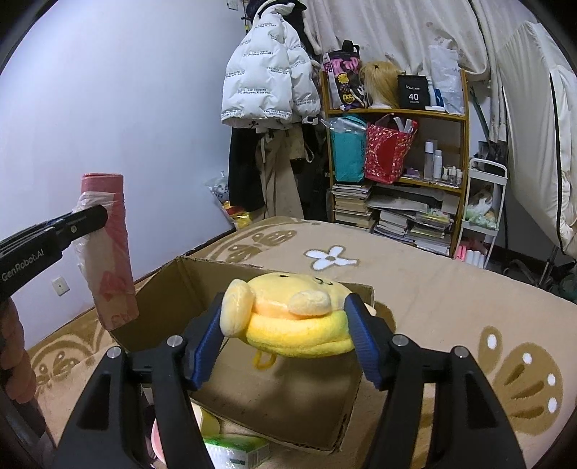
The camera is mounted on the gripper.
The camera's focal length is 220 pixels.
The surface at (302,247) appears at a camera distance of 48.4 cm.
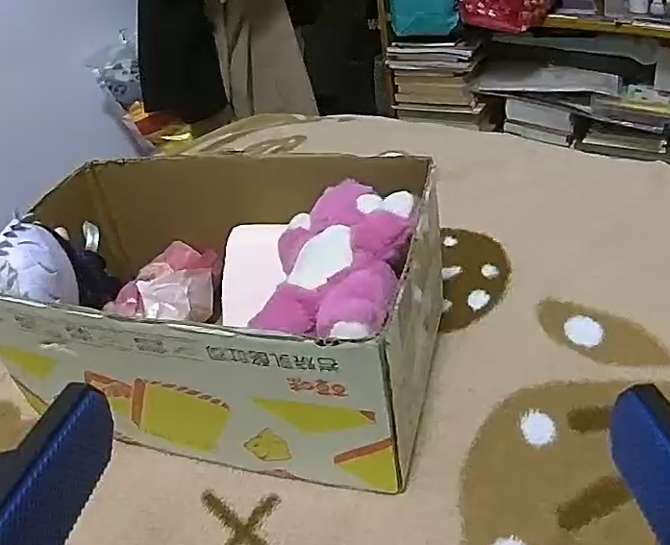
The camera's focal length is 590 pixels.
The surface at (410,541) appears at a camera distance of 25.8 cm.
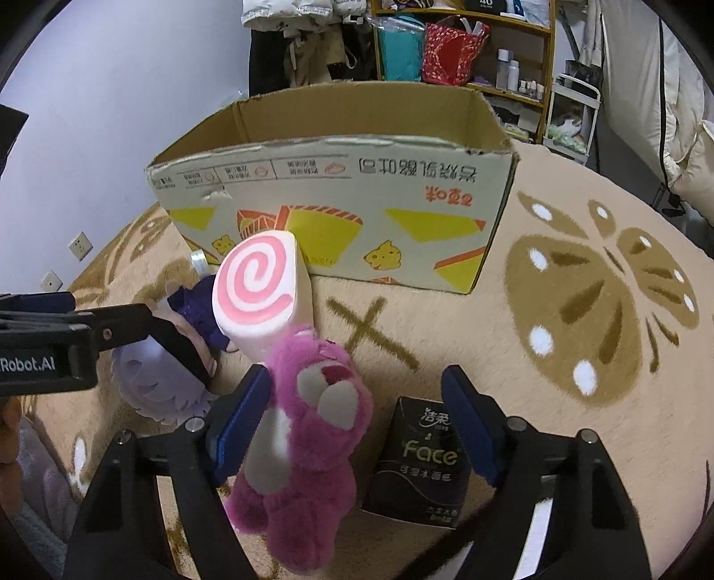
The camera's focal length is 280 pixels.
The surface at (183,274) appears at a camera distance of 22.7 cm.
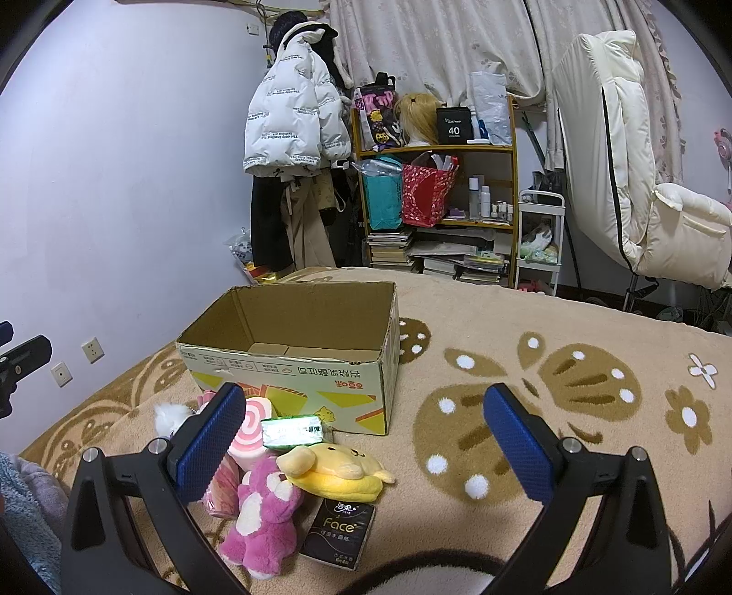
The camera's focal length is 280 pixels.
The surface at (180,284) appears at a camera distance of 111.7 cm.
